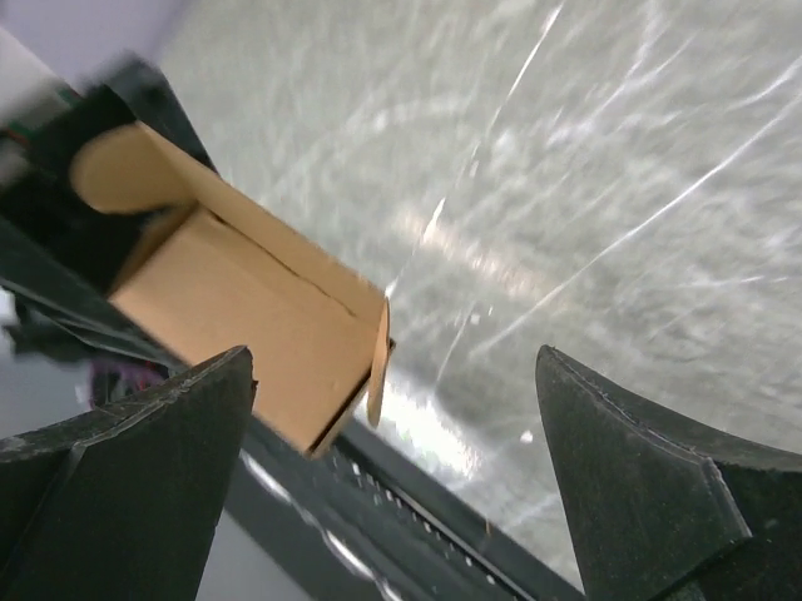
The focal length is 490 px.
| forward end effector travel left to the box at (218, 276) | 6.2 centimetres |
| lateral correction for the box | Left |
